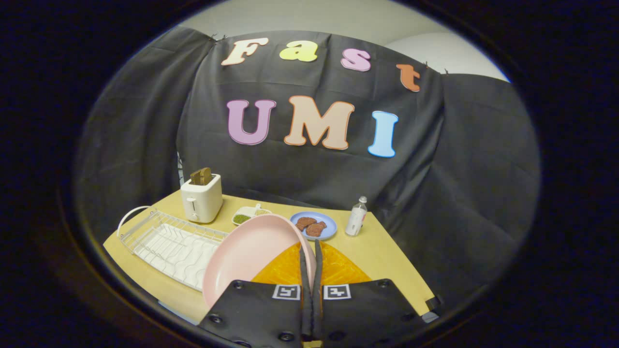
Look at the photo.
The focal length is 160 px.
Prompt: Compute the norm of the vector from the white toaster at pixel [201, 198] to the shallow plastic plate at pixel [251, 256]. A rough figure will do. Tell me briefly.
Response: Best guess: 44 cm.

Prompt: Find the depth of the shallow plastic plate at pixel [251, 256]. A rough figure will do. Tell me briefly.
Response: Depth: 19 cm.

Prompt: How much more distant than the pale wooden bench at pixel [382, 256] is the small blue dish at pixel [328, 228]? A rough figure will do. Answer in a sentence.
Response: The small blue dish at pixel [328, 228] is farther by 15 cm.

Prompt: Pixel [318, 83] or the white toaster at pixel [201, 198]: which one is farther away from the camera? Answer in a sentence.
Response: Pixel [318, 83] is further.

Prompt: Report the depth value at pixel [346, 251]. A rough figure will do. Answer in a sentence.
Response: The camera is 52 cm from pixel [346, 251].

Prompt: So how far away from us is pixel [367, 251] in this picture? A rough figure will do. Tell me briefly.
Response: Approximately 53 cm.

